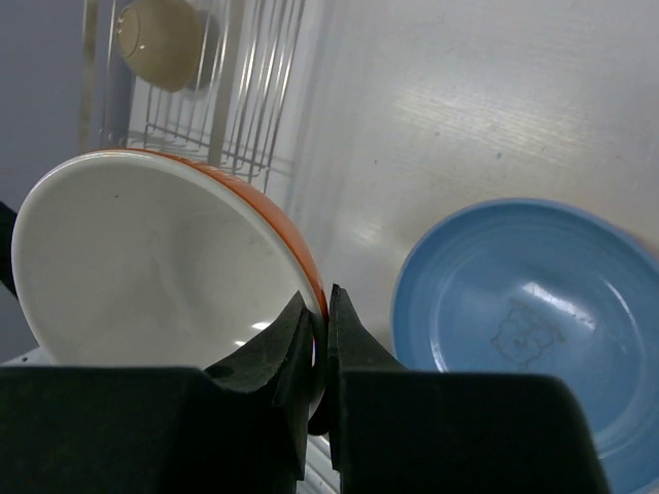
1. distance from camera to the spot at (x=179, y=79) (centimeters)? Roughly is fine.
The camera is 50 cm from the spot at (x=179, y=79).
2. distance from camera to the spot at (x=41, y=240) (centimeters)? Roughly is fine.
The camera is 14 cm from the spot at (x=41, y=240).
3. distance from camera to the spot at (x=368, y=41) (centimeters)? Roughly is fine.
The camera is 37 cm from the spot at (x=368, y=41).
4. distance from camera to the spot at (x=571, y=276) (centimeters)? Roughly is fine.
The camera is 26 cm from the spot at (x=571, y=276).
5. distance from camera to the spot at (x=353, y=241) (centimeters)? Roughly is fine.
The camera is 40 cm from the spot at (x=353, y=241).
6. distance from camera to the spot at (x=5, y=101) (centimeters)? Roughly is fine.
The camera is 58 cm from the spot at (x=5, y=101).
